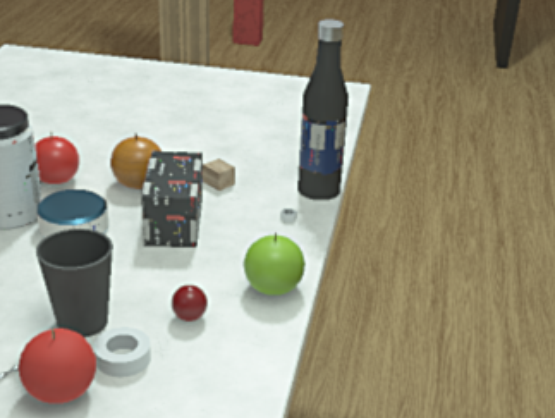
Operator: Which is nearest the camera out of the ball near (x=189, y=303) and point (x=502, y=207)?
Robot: The closer one is the ball near (x=189, y=303).
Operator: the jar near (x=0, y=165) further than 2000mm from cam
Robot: no
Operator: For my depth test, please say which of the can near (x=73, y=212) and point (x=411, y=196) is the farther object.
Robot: Point (x=411, y=196) is farther.
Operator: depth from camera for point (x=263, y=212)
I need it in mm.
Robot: 1138mm, roughly.
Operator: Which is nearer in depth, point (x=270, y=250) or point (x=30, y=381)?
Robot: That would be point (x=30, y=381).
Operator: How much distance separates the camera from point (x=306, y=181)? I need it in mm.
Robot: About 1164mm from the camera.
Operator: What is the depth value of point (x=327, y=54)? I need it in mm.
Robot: I'd say 1085mm.
